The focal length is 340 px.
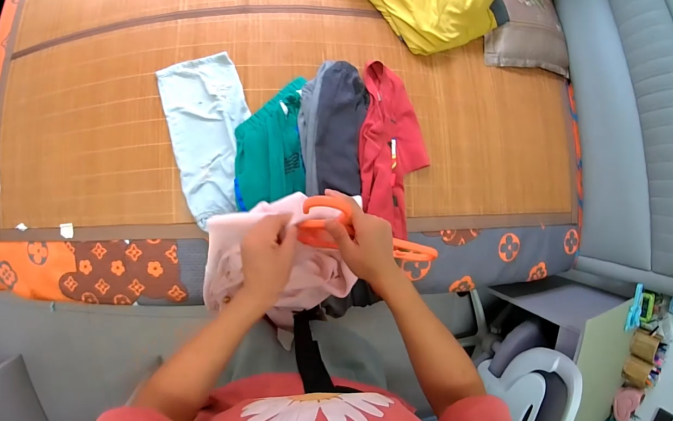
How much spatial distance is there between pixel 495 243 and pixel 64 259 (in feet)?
3.869

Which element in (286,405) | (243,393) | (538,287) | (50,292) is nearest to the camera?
(286,405)

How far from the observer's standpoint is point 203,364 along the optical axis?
333mm

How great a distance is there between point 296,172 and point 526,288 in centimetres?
98.4

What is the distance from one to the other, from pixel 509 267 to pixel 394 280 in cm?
65.0

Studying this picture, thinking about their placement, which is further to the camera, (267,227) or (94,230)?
(94,230)

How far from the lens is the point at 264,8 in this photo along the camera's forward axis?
74.5 cm

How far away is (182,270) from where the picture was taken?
71.7 centimetres

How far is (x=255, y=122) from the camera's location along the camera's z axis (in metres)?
0.719

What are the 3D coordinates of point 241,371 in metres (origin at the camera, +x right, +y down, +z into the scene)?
(-0.139, 0.251, 0.461)

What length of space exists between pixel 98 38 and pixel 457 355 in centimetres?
106.1

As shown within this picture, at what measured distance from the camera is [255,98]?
0.753 metres

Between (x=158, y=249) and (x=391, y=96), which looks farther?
(x=391, y=96)

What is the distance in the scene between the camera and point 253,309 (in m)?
0.386

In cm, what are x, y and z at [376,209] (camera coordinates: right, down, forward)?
(9.2, -0.3, 76.6)

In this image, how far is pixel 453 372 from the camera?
35.8cm

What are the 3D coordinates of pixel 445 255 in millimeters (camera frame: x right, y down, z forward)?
(295, 119, 860)

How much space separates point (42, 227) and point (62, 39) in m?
0.555

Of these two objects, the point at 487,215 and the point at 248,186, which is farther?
the point at 487,215

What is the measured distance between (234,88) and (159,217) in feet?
1.180

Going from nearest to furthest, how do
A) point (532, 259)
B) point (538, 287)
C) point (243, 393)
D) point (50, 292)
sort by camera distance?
point (243, 393) < point (50, 292) < point (532, 259) < point (538, 287)

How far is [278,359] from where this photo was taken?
1.696 feet

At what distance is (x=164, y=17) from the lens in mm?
687
